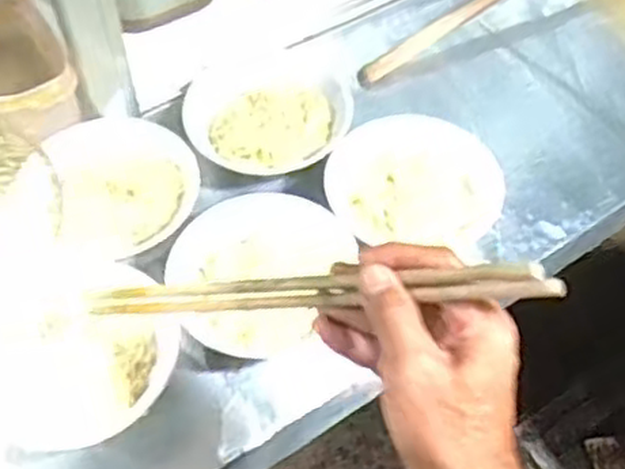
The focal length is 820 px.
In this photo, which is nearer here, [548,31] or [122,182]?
[122,182]

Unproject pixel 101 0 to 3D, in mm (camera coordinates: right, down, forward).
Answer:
(-175, -194, 697)

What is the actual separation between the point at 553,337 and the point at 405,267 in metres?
0.843

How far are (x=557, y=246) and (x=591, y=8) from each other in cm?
37.0

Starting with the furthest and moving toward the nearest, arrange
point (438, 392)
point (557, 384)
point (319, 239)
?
1. point (557, 384)
2. point (319, 239)
3. point (438, 392)

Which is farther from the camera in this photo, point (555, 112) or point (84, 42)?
point (555, 112)

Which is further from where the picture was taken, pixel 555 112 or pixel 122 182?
pixel 555 112

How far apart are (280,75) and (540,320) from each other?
0.626 meters

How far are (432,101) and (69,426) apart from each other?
485 mm

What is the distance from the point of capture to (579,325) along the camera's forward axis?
1.213 meters

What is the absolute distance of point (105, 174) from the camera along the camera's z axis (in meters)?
0.741

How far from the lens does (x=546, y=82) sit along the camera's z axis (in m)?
0.888

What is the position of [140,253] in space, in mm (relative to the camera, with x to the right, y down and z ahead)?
(-152, 17, 741)

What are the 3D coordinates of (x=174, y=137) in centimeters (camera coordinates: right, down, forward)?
(-12.7, -8.9, 77.1)

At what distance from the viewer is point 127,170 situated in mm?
748

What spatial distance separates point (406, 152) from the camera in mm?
769

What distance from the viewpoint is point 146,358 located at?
0.660 m

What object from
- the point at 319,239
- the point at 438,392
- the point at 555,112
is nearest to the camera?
the point at 438,392

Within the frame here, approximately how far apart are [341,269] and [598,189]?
0.419m

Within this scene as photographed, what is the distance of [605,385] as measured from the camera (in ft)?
3.891

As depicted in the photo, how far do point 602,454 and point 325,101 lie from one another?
2.171 ft

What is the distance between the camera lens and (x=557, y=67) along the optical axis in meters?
0.903

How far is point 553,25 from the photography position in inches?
37.67
